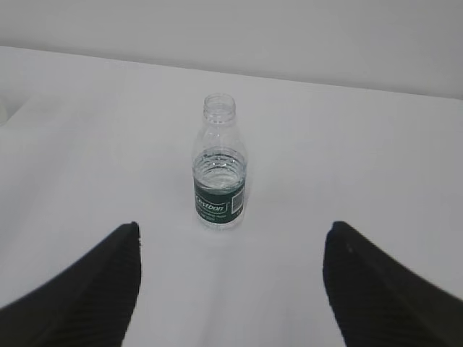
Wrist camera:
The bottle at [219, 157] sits 229 millimetres from the gripper's fingertips.
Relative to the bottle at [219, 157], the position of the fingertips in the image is lower.
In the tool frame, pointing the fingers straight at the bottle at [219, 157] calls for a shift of 6 millimetres left and 68 millimetres down.
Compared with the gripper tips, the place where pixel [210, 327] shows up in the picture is lower.
